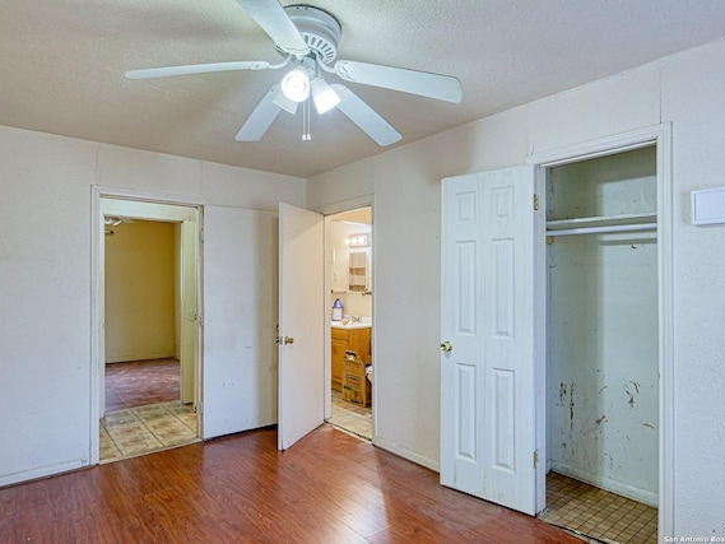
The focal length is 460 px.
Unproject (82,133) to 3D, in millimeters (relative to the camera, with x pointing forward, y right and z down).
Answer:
(3222, -1937, -961)

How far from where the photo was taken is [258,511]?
268cm

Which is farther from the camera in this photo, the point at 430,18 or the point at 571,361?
the point at 571,361

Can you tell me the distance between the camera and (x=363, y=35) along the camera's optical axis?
75.4 inches

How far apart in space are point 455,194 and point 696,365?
1554 mm

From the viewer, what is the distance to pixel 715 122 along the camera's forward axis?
1.95 meters

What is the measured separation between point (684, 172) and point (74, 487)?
156 inches

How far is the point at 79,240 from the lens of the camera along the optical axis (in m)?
3.36

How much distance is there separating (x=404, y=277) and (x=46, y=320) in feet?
8.34

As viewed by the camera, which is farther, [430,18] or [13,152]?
[13,152]

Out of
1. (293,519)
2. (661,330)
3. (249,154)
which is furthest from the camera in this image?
(249,154)

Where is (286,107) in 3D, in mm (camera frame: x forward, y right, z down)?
(1898, -314, -678)

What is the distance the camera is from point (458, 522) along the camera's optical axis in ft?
8.26

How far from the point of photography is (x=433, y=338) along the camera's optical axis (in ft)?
10.8

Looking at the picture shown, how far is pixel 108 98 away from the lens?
261 cm

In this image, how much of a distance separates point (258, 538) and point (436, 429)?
139 centimetres

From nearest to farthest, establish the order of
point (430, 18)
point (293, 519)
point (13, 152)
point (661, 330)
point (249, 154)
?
1. point (430, 18)
2. point (661, 330)
3. point (293, 519)
4. point (13, 152)
5. point (249, 154)

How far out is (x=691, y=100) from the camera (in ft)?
6.64

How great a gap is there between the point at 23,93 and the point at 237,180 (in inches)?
70.3

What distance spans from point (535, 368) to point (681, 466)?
79 cm

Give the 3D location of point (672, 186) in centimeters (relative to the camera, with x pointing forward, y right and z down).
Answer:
(207, 143, -39)

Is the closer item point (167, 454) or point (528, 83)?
point (528, 83)

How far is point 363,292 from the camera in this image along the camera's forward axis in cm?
576
